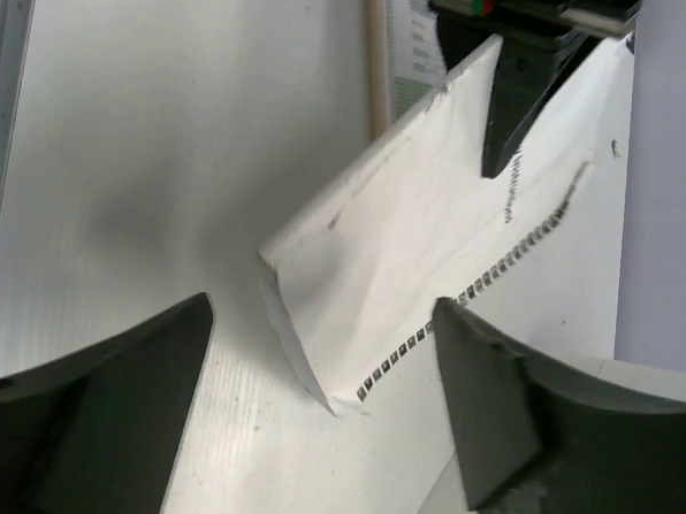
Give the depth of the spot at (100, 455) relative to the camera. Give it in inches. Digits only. 3.1
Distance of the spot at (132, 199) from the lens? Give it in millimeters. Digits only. 211
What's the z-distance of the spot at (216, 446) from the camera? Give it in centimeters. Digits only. 24.2
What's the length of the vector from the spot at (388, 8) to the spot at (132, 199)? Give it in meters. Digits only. 0.217
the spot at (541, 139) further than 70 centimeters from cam nope
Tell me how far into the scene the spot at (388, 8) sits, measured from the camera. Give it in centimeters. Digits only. 30.8
